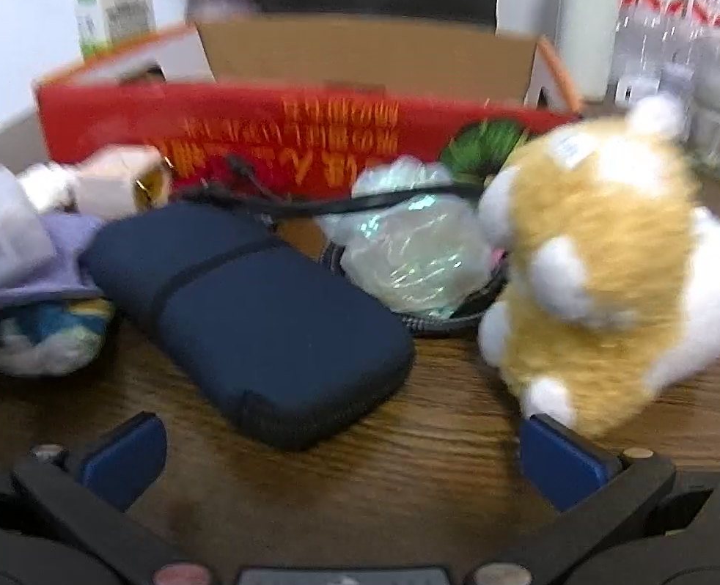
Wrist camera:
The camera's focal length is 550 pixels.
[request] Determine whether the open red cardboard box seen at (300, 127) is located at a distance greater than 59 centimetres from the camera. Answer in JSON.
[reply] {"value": false}
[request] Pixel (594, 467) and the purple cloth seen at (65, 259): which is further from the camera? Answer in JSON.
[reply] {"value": "purple cloth seen at (65, 259)"}
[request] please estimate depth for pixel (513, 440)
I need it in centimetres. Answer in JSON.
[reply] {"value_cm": 17.1}
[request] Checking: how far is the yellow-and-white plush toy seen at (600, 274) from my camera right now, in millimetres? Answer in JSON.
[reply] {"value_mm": 125}
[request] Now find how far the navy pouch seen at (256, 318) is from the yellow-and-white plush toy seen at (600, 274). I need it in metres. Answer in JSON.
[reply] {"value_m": 0.102}
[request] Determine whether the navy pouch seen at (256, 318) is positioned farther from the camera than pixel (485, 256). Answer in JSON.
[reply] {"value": false}
